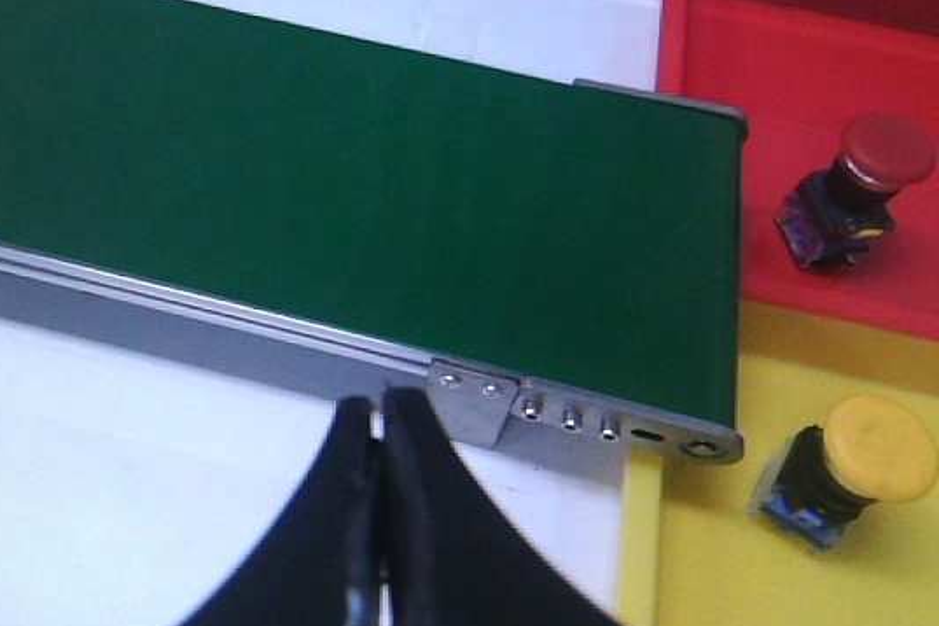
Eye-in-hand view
With image rows numbered from the top starting at zero, is the row number of the yellow button located at (x=882, y=455) larger than that of the red button located at (x=890, y=151)?
yes

Which way, left or right, should you tell someone standing in front of the camera and facing it to turn so the yellow button located at (x=882, y=455) is straight ahead?
left

